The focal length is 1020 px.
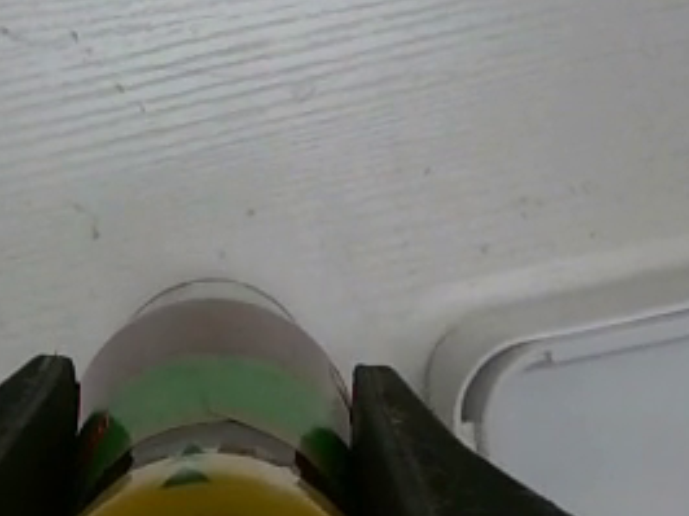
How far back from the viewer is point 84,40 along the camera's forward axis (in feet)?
0.901

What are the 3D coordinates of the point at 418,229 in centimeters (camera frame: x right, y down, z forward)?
(2.0, -0.8, 28.8)

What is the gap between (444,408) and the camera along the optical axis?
0.853 feet

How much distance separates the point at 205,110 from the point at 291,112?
24mm

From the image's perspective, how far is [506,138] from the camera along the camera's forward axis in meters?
0.291

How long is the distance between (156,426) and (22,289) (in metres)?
0.178

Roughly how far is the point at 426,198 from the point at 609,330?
2.40 inches

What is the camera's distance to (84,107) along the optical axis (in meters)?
0.275

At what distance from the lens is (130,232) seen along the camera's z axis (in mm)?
278

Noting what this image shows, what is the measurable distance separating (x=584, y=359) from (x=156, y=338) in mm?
175

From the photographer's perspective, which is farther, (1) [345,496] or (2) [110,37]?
(2) [110,37]

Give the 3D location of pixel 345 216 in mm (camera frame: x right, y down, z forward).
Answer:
(0, -11, 286)

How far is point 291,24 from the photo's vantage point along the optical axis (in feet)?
0.925

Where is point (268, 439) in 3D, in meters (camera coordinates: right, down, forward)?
(-0.008, 0.019, 0.108)

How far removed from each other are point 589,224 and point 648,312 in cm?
3.0

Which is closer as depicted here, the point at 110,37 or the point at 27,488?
the point at 27,488

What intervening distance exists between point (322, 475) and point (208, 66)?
190 millimetres

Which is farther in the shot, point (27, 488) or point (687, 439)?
point (687, 439)

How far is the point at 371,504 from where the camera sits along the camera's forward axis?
0.115m

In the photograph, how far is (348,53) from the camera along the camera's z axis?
28.4 centimetres

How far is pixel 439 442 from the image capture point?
0.110 m
